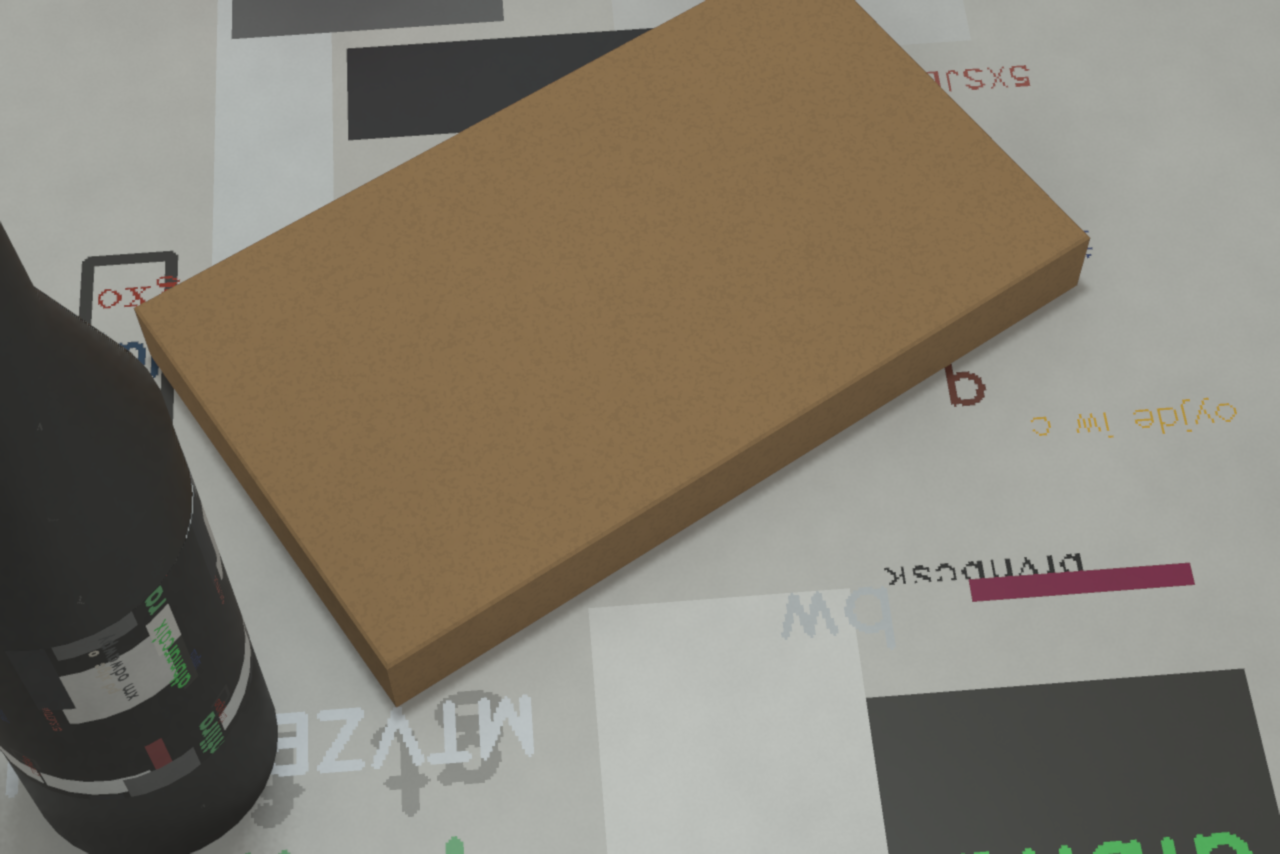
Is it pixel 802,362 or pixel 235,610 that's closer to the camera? pixel 235,610
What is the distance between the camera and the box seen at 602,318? about 57.1 cm
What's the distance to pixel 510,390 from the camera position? about 56.0 cm
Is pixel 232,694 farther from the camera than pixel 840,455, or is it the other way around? pixel 840,455
